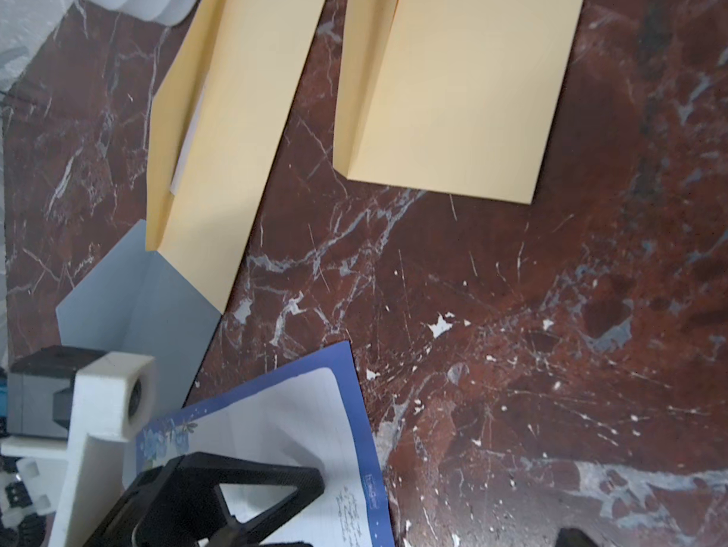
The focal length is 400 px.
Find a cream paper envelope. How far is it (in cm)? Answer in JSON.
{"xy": [248, 38], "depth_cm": 28.5}
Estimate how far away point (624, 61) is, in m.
0.16
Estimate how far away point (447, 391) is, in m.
0.20
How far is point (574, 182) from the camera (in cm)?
16.9
